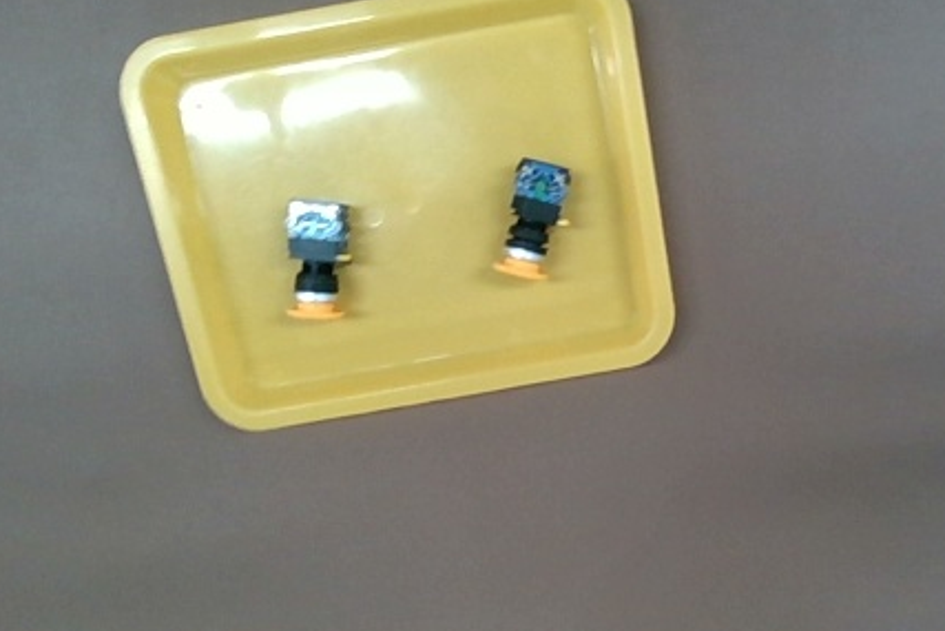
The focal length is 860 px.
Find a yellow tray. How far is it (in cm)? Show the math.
Position in the image: (399, 105)
Endpoints: (160, 242), (650, 156)
Span in pixels = √((650 - 160)² + (242 - 156)²) = 497 px
Physical span ≈ 33.5 cm
Distance from the camera = focal length · physical span / span in pixels = 860 · 33.5 / 497 = 58.0 cm
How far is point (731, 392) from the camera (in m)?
0.63
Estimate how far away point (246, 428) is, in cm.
60.7
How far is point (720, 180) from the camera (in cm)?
59.9
